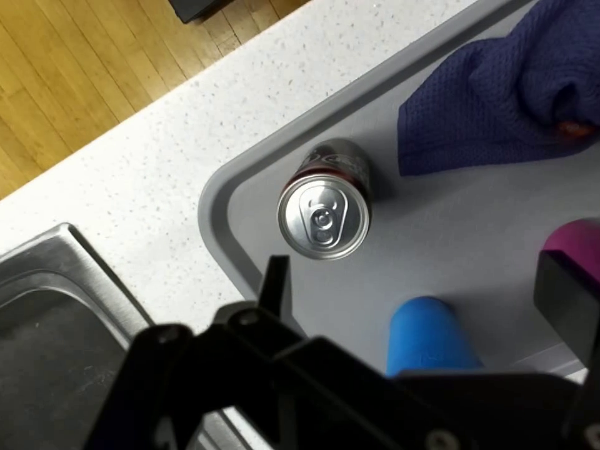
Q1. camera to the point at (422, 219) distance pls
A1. about 36.3 centimetres

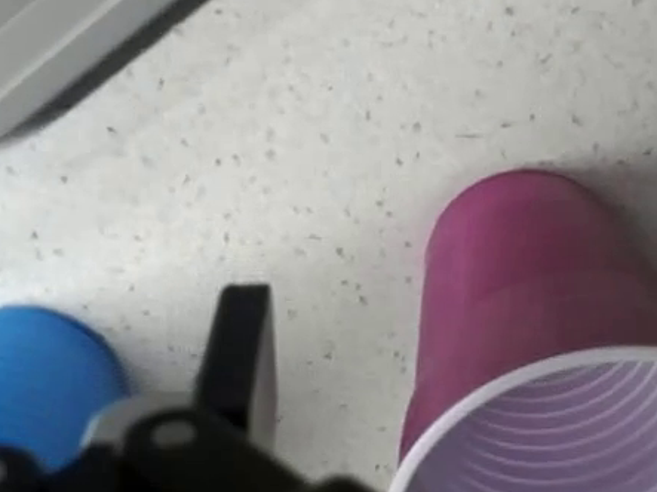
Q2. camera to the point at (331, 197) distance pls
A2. about 31.0 centimetres

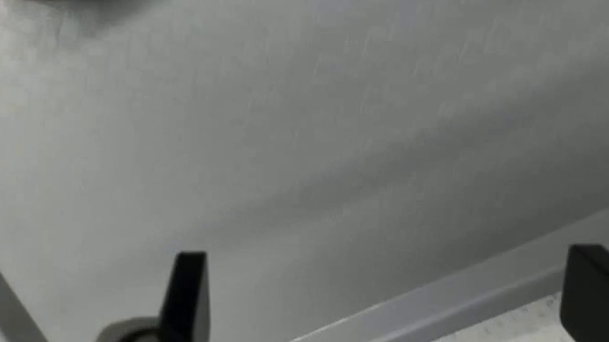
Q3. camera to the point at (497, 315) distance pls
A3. about 32.2 centimetres

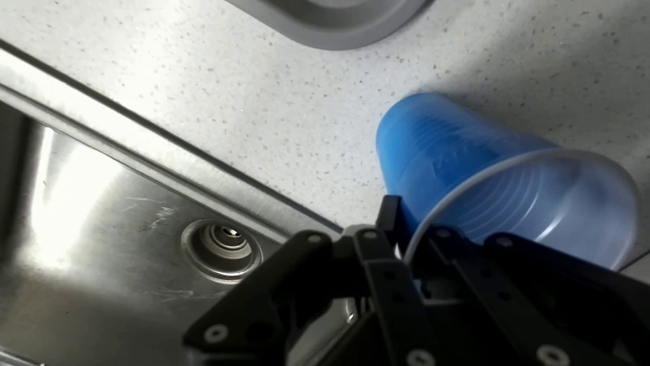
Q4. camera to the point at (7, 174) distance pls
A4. about 41.7 centimetres

